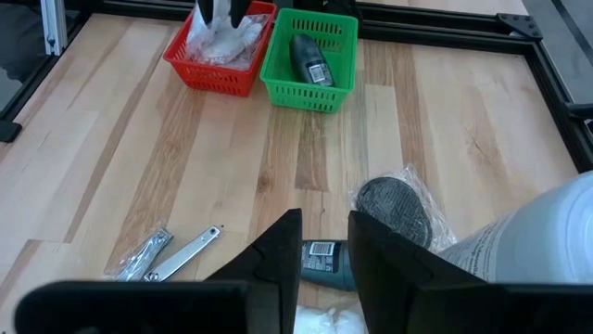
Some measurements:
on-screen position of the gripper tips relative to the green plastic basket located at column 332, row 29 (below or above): below
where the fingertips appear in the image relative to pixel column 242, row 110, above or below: below
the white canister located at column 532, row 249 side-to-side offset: right: 3 inches
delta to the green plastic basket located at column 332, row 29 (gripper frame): right: 2 inches, up: 4 inches, forward: 15 inches
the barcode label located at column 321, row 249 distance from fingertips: 7 inches
